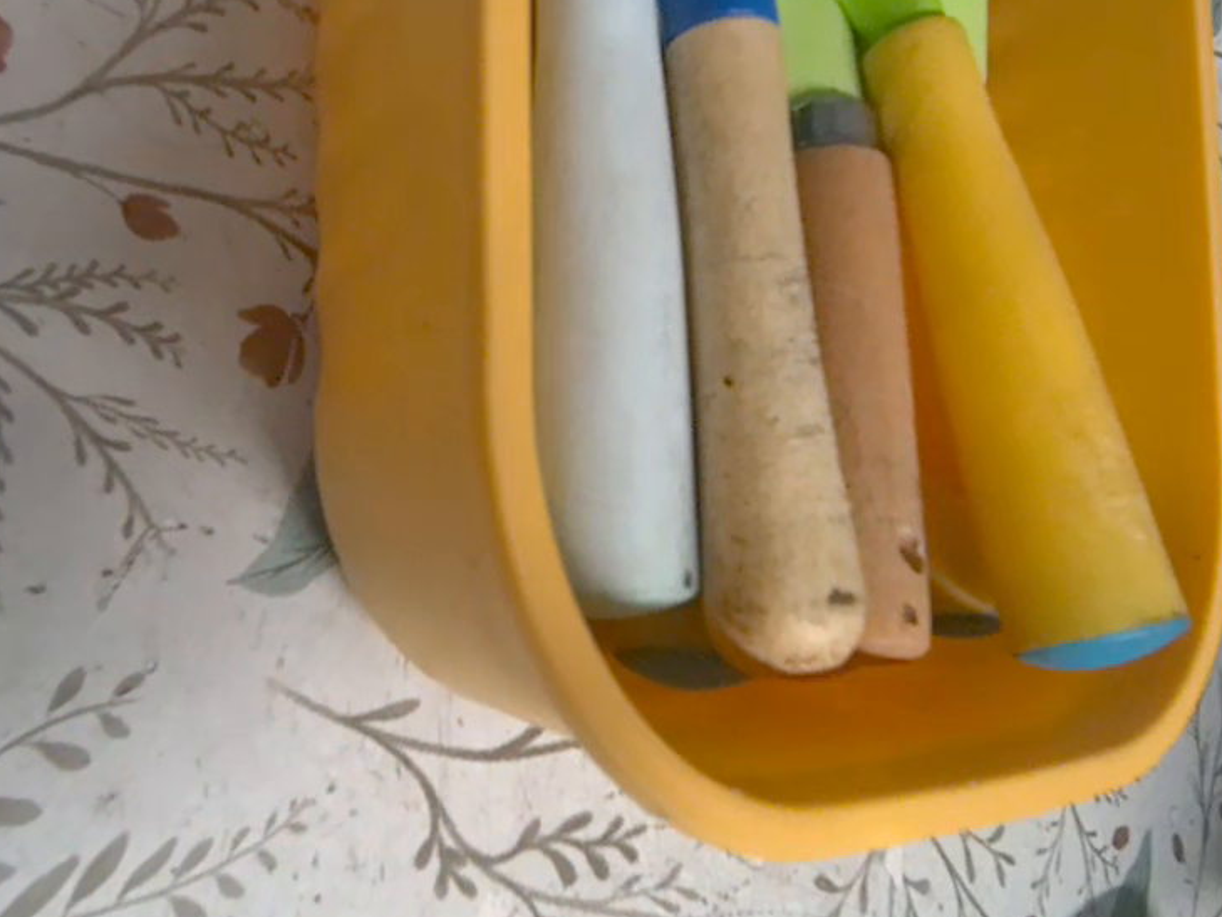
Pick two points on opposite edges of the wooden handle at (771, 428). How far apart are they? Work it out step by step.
Physical size ~ 9.1 cm
Edge pixels: (743, 17), (788, 672)
Size in pixels = sqrt((788 - 743)**2 + (672 - 17)**2) = 657 px
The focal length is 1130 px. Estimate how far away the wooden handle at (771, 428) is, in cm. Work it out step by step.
Depth = focal length * physical size / size in pixels = 1130 * 9.1 / 657 = 15.7 cm
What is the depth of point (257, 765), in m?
0.161
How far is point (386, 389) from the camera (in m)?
0.138
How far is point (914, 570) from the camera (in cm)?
17.2
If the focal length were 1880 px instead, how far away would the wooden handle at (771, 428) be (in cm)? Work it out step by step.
Depth = focal length * physical size / size in pixels = 1880 * 9.1 / 657 = 26.0 cm
